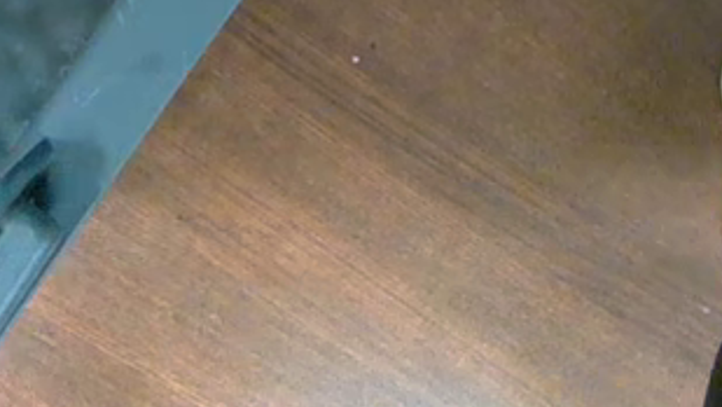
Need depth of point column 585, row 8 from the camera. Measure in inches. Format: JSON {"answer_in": 16.0}
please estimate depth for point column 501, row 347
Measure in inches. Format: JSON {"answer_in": 17.5}
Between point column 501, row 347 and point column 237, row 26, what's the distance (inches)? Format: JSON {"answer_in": 9.1}
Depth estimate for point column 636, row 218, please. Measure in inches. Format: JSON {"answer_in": 17.1}
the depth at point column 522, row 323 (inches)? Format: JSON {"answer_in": 17.4}
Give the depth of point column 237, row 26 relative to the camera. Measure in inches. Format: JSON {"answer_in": 15.4}
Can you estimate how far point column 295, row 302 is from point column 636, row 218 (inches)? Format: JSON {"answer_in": 7.8}
